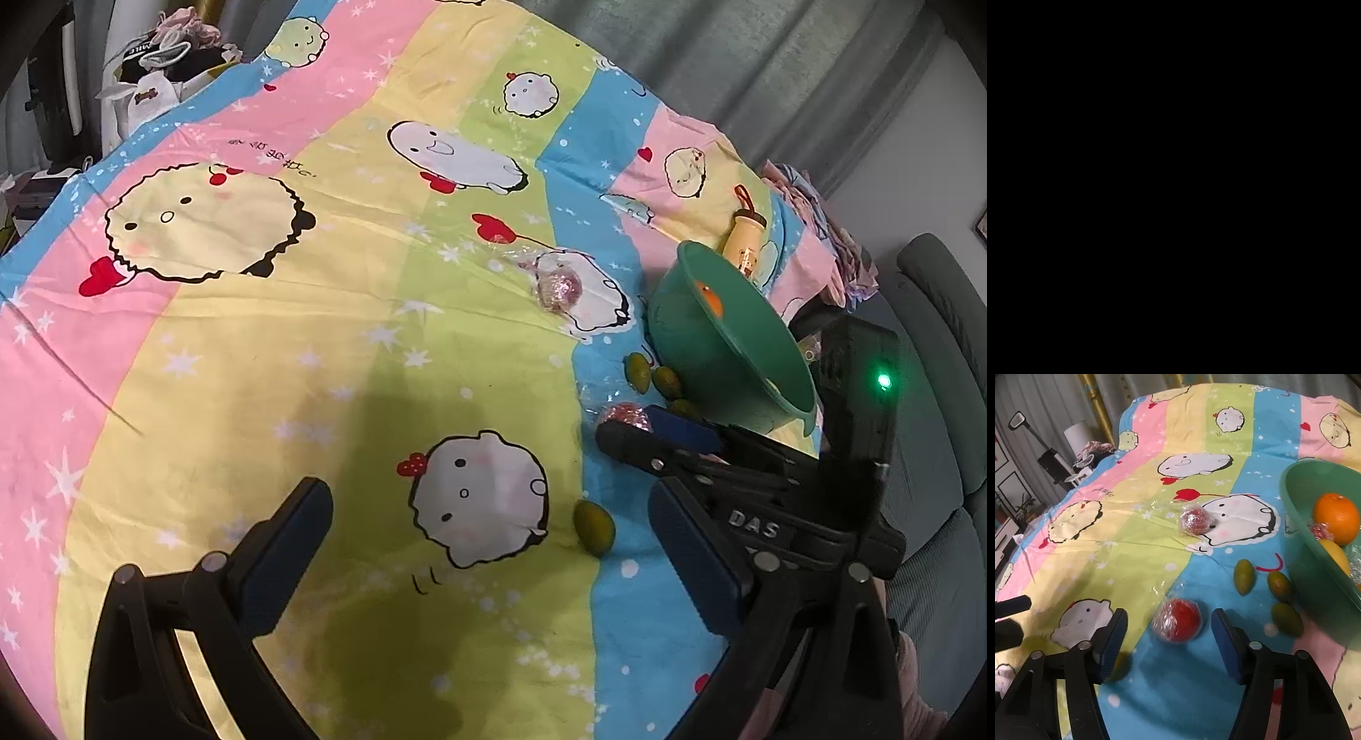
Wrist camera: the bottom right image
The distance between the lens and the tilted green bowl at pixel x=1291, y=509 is 8.9 centimetres.
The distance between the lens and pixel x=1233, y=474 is 27.4 centimetres.
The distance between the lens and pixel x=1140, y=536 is 21.6 centimetres.
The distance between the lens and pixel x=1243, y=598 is 13.6 centimetres.
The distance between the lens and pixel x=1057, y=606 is 17.3 centimetres.
